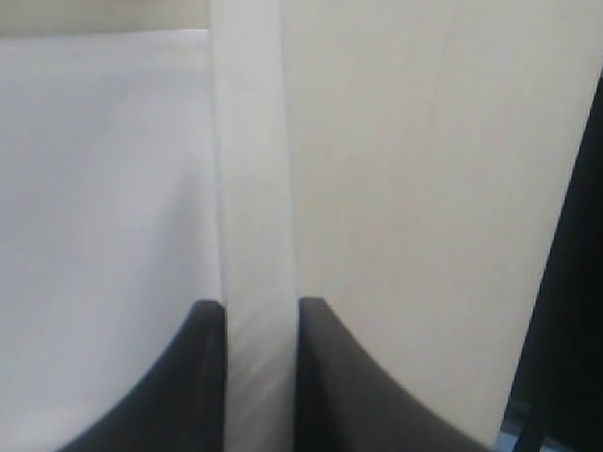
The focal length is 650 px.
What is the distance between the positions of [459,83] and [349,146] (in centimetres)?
6.8

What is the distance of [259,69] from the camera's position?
11.3cm

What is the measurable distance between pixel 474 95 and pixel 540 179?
57 mm

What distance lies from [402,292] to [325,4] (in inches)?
6.12

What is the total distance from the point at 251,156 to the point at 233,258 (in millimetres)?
18

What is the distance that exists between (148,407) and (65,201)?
255 millimetres

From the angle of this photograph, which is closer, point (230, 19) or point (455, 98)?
point (230, 19)

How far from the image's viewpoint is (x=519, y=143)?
35.6 cm

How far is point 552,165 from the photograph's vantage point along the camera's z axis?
35.9cm

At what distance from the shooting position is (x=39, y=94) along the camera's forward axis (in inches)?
12.18

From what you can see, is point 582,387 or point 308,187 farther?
point 582,387

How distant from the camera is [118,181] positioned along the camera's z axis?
0.316m

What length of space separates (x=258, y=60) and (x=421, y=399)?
0.270 m

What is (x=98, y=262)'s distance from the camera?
1.032 feet

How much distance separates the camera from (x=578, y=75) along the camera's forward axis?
0.362 meters

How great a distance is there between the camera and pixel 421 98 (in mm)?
347

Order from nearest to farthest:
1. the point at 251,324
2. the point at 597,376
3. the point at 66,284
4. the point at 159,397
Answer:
the point at 159,397
the point at 251,324
the point at 66,284
the point at 597,376

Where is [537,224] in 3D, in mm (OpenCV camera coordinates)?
(125, -1, 357)

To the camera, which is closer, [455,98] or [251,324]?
[251,324]

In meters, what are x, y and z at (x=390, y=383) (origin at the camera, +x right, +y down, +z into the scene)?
(0.011, 0.020, 0.086)

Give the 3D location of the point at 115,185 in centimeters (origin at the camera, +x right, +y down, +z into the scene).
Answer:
(-9.2, -2.0, 31.6)

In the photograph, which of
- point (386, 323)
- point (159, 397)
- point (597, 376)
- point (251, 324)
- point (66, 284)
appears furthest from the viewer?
point (597, 376)

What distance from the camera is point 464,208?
1.148 feet
